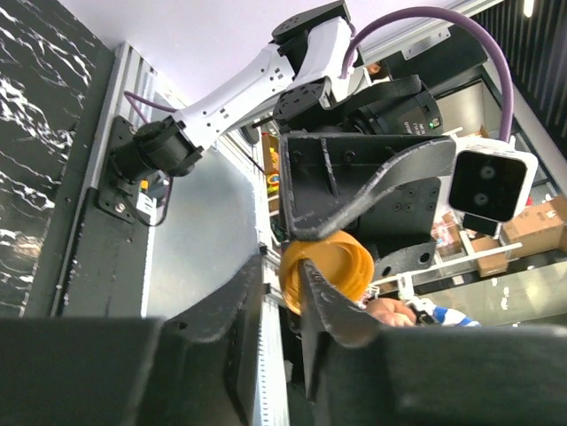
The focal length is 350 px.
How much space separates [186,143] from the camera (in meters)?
0.530

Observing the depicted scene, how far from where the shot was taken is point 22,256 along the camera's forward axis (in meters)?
0.403

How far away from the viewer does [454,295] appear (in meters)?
3.631

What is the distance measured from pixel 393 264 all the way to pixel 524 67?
4560 mm

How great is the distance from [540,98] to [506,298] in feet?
6.968

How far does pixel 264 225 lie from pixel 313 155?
0.869 meters

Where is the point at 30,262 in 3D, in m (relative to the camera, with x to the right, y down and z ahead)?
(-0.305, 0.055, 0.409)

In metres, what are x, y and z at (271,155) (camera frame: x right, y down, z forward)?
(-0.051, -0.232, 1.327)

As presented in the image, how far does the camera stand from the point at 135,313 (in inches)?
20.44

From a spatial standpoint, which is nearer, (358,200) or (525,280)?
(358,200)

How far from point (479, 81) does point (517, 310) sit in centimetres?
256.2

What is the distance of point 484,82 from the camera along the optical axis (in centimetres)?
391.4

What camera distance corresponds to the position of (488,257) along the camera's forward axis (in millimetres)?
3324

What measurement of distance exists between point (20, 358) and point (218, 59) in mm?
866

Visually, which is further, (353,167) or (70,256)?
(70,256)

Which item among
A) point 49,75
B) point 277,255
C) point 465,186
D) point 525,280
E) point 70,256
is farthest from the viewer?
point 525,280

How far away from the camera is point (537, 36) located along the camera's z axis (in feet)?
10.962

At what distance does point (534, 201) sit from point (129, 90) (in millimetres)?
4016

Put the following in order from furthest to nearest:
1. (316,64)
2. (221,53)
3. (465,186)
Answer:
(221,53) > (316,64) > (465,186)

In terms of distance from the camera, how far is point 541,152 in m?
3.554

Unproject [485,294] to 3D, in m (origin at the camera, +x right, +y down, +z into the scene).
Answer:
(2.070, 0.805, 3.540)

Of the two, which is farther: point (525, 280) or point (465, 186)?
point (525, 280)

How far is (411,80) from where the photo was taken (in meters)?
0.275
